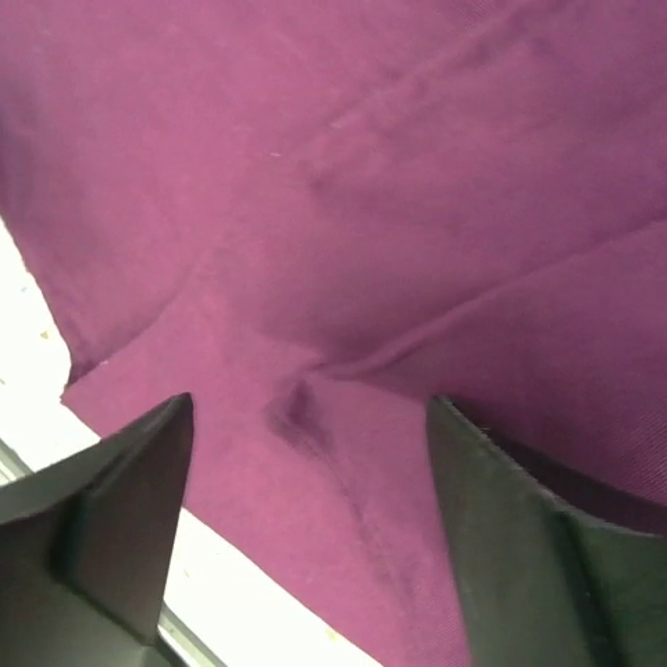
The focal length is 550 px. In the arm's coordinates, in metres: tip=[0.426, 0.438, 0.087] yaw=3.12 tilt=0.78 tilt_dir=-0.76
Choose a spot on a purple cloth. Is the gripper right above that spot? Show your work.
Purple cloth: pixel (305, 216)
Going straight down, the gripper lands at: (346, 383)
Gap right in the image ≈ -0.015 m
Gap up in the image ≈ 0.048 m
Image right, in the arm's axes = (cos(yaw), sin(yaw)) = (cos(3.12), sin(3.12)) = (-1.000, 0.022)
Image up, in the arm's axes = (-sin(yaw), cos(yaw)) = (-0.022, -1.000)
Move = gap right * image right + gap up * image up = -0.015 * (-1.000, 0.022) + 0.048 * (-0.022, -1.000) = (0.014, -0.048) m
Goal = tip + move = (0.426, 0.438) + (0.014, -0.048) = (0.440, 0.390) m
Length of the move = sqrt(0.014^2 + (-0.048)^2) = 0.050 m
Lined up (within 0.02 m)? 0.050 >= 0.02, so no
